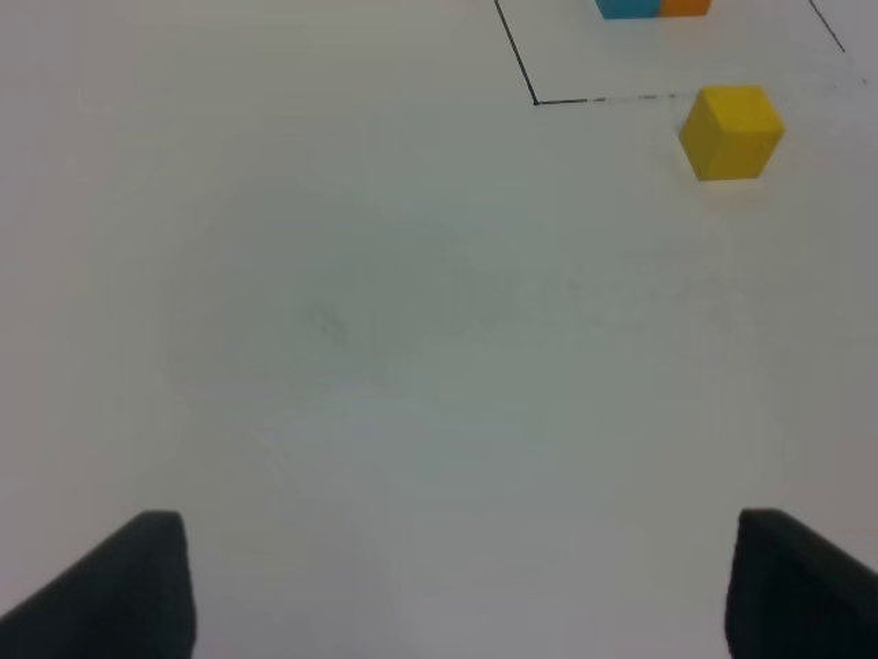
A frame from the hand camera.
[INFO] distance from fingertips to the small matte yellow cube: 41 cm
